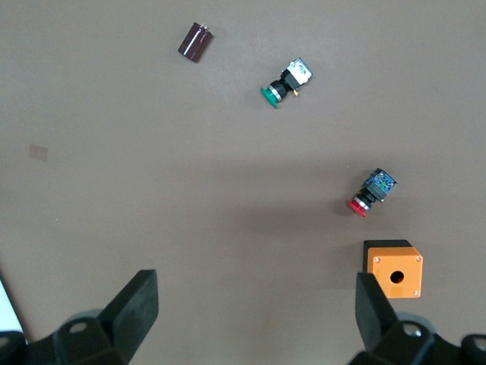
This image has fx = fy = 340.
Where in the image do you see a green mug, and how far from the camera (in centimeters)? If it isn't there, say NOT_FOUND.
NOT_FOUND
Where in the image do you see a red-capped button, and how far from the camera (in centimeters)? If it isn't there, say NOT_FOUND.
371,192, 54.0 centimeters
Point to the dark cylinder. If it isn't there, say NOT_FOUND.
196,41
